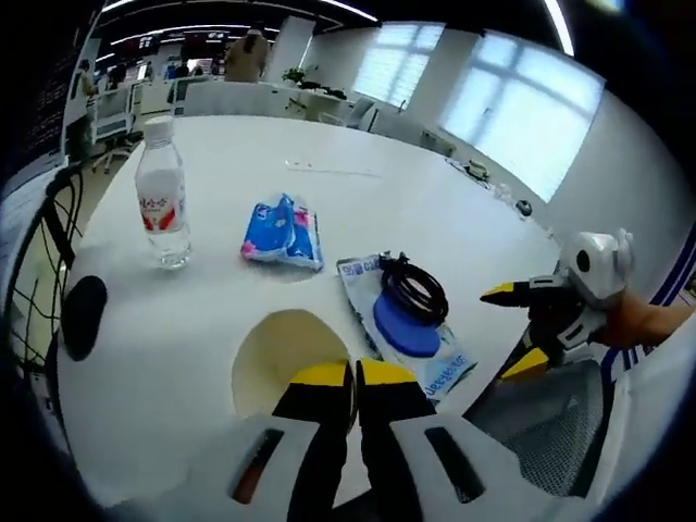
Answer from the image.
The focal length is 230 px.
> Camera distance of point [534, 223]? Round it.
1.33 meters.
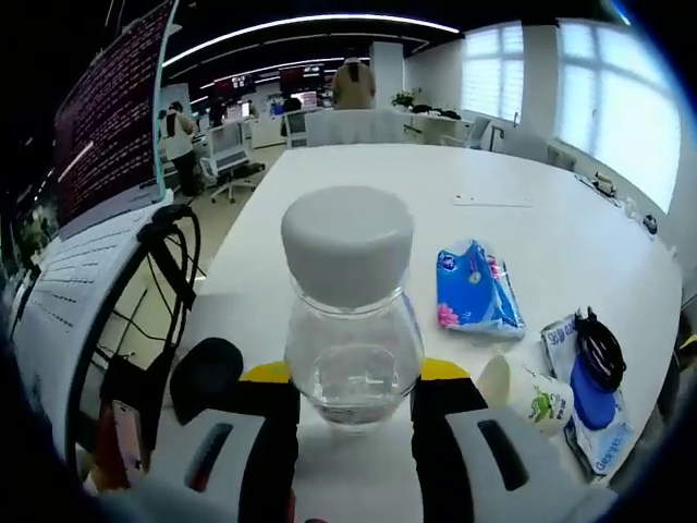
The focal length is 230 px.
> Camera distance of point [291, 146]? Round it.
2.36 meters.
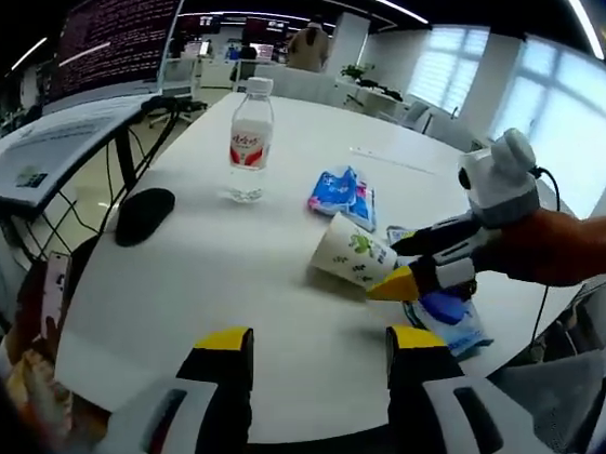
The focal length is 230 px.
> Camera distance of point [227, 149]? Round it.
0.45 meters.
